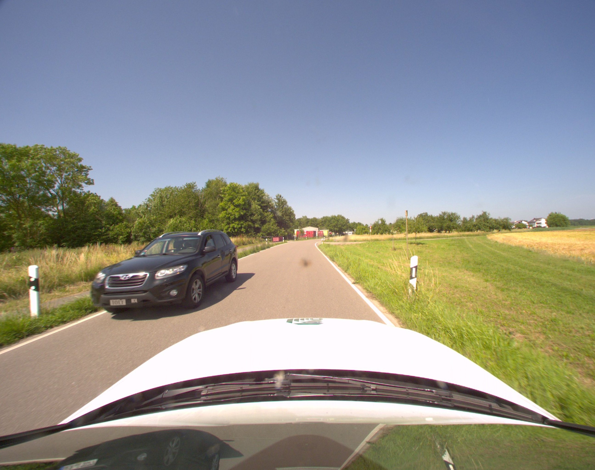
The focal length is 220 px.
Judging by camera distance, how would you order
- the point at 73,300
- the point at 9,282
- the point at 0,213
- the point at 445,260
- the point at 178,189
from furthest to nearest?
1. the point at 178,189
2. the point at 0,213
3. the point at 445,260
4. the point at 9,282
5. the point at 73,300

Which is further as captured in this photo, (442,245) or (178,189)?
(178,189)

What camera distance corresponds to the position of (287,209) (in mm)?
62632

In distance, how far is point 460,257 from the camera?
58.8 feet

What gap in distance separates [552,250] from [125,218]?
58403 mm

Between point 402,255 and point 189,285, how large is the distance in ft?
64.7

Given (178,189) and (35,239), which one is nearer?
(35,239)

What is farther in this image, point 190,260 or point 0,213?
point 0,213

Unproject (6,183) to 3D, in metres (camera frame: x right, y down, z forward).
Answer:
(-38.69, -6.51, 29.18)

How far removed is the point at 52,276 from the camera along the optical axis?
8312 millimetres

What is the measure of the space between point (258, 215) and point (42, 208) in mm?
33098

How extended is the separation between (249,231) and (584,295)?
44.2 metres

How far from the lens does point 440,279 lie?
9.40m

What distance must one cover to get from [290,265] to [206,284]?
5573 mm

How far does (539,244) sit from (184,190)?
51677 millimetres

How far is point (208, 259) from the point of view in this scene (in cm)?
564

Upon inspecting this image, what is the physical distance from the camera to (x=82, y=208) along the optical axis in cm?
3613

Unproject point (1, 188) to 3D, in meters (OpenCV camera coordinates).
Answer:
(-43.95, -6.45, 32.58)

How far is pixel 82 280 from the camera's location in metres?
9.08

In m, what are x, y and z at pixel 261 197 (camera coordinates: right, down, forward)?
(-10.70, -9.41, 59.16)

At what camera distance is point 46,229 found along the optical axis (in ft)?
99.3

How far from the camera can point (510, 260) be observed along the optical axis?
46.2ft

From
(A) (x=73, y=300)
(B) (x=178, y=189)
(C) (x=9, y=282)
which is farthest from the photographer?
(B) (x=178, y=189)
